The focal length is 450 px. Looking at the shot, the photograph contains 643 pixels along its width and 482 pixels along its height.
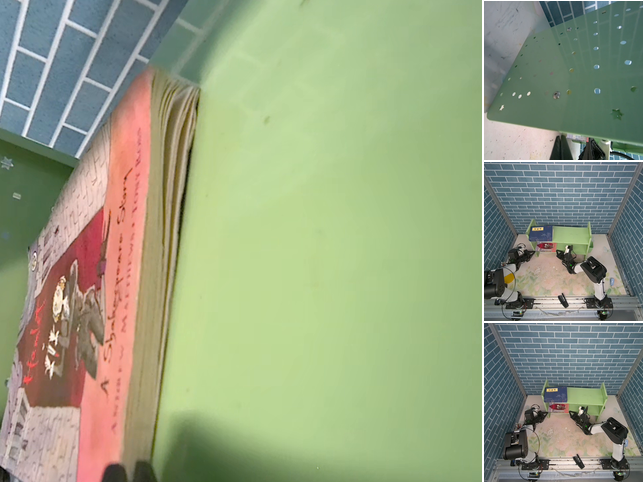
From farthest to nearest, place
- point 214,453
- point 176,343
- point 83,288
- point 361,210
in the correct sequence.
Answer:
1. point 83,288
2. point 176,343
3. point 214,453
4. point 361,210

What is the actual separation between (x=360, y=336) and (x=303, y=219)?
0.020 m

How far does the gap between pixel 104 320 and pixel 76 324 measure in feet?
0.119

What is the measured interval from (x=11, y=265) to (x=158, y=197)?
0.717 feet

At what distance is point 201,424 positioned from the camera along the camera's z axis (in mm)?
98

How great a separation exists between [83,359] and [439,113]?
0.124m

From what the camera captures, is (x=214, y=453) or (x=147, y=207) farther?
(x=147, y=207)

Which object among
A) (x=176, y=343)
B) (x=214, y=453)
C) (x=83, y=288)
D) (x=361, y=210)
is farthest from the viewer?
(x=83, y=288)

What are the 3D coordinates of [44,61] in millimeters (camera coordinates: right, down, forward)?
(-230, -199, 484)

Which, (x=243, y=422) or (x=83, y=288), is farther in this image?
(x=83, y=288)

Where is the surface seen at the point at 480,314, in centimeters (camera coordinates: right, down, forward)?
(2.4, 0.7, 5.6)

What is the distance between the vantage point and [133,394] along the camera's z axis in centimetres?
10.9

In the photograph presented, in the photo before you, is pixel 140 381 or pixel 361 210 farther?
pixel 140 381

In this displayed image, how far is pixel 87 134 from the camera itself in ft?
1.953

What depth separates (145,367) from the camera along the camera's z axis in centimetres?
11.3

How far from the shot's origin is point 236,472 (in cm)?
8.7

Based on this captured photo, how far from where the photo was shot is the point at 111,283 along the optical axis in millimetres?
133

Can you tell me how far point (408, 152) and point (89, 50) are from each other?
49.2 centimetres

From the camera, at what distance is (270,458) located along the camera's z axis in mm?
81

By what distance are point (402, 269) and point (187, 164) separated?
0.270ft

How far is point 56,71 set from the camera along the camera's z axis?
49.8 cm

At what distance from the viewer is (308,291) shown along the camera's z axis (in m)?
0.075

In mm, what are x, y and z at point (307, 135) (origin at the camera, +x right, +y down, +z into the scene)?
(10, -17, 82)
